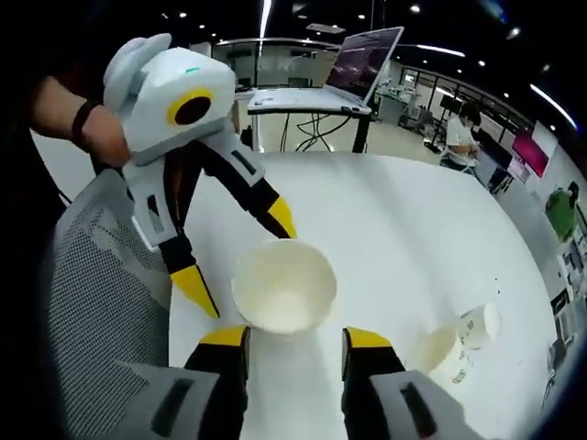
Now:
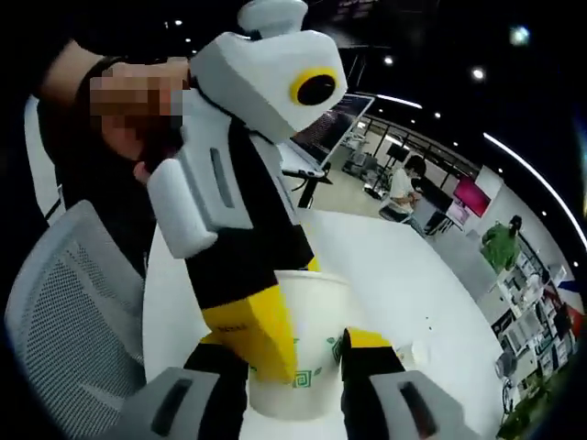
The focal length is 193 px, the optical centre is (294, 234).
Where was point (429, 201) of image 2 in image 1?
[489, 156]
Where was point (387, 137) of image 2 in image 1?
[437, 88]
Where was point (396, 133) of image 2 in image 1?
[446, 85]
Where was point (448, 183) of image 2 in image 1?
[505, 138]
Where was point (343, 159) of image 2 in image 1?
[398, 114]
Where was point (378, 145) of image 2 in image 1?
[430, 97]
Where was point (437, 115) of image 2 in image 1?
[482, 62]
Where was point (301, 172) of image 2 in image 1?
[344, 109]
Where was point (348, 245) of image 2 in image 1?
[409, 189]
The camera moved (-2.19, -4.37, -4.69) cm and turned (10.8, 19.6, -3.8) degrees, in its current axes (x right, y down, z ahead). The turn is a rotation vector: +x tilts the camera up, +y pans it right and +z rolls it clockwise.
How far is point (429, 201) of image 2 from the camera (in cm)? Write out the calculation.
In image 1: (489, 156)
Lens distortion: too large to triangulate
Depth by eye ≈ 325.6 cm
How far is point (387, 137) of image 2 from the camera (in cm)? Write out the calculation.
In image 1: (437, 88)
Lens distortion: too large to triangulate
Depth by eye ≈ 487.2 cm
